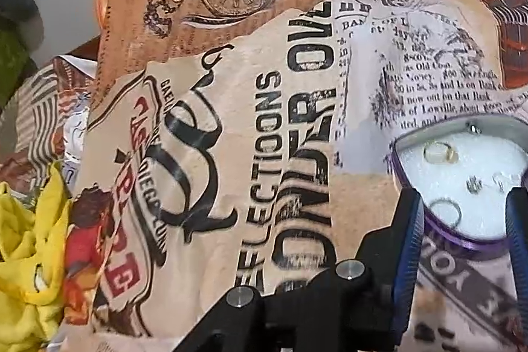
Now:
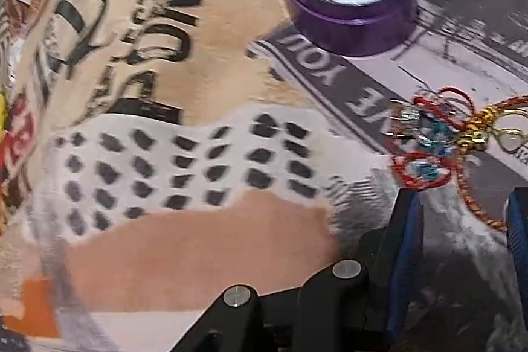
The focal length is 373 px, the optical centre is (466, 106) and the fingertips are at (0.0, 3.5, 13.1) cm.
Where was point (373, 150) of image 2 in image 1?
[502, 343]
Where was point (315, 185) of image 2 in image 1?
out of view
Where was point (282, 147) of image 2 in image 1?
[442, 350]
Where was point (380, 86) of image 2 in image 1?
[498, 289]
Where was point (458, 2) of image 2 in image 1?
out of view
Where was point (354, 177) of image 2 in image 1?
out of view
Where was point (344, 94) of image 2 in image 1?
[473, 298]
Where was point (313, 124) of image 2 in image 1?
[456, 326]
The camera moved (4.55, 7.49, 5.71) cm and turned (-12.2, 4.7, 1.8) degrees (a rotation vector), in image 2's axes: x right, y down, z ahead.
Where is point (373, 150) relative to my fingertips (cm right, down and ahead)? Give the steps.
In image 1: (502, 343)
Lens distortion: too large to triangulate
Estimated depth ≈ 14.5 cm
Right of the camera = (x − centre x) × depth ÷ focal length = (373 − 466) × 14.5 ÷ 373 = -3.6 cm
Down from the camera = (y − centre y) × depth ÷ focal length = (150 − 106) × 14.5 ÷ 373 = 1.7 cm
From the fingertips = (right, down, depth) − fingertips = (-3.6, 1.7, 14.5) − (0.0, 3.5, 13.1) = (-3.6, -1.8, 1.4) cm
If I closed now, would that point be between the fingertips? no
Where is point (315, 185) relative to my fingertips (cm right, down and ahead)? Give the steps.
In image 1: out of view, so can't triangulate
Estimated depth ≈ 12.3 cm
Right of the camera ≈ -5.4 cm
Down from the camera ≈ 2.8 cm
From the fingertips = (right, down, depth) − fingertips = (-5.4, 2.8, 12.3) − (0.0, 3.5, 13.1) = (-5.4, -0.7, -0.8) cm
If I closed now, would that point be between the fingertips? no
